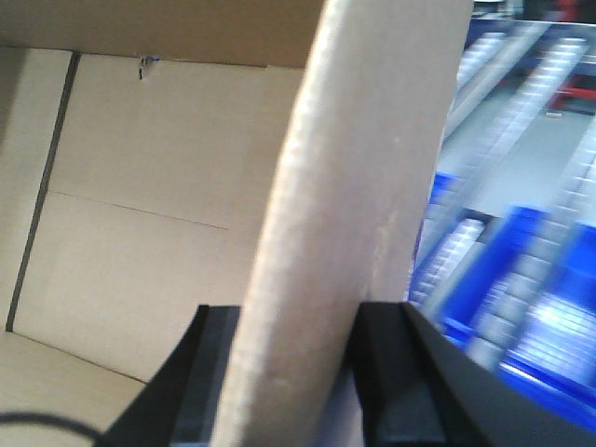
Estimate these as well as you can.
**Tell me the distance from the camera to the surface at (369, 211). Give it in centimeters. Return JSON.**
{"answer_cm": 10.6}

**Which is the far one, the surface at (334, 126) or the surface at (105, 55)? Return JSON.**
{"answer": "surface at (105, 55)"}

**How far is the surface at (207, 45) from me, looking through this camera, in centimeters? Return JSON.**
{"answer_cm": 33.7}

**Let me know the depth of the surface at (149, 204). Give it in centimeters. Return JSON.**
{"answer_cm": 38.2}

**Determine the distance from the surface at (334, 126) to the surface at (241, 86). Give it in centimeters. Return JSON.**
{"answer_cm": 29.9}

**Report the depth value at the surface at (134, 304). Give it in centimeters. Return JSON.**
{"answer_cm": 37.1}

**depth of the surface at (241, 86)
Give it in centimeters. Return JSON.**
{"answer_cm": 35.9}

